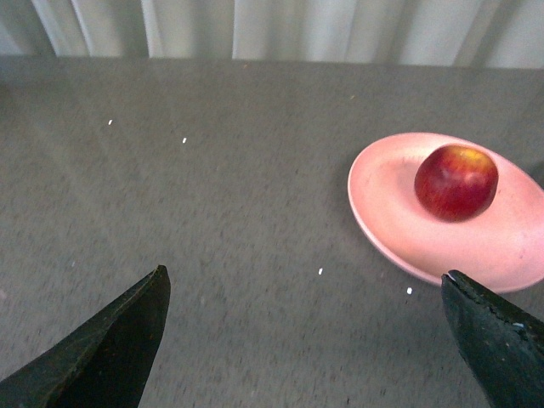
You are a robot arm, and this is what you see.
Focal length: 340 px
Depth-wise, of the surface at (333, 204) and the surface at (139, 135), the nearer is the surface at (333, 204).
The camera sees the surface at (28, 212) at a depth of 0.39 m.
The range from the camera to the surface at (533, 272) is 0.32 m.
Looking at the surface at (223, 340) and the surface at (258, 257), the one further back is the surface at (258, 257).
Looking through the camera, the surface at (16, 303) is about 0.31 m away.
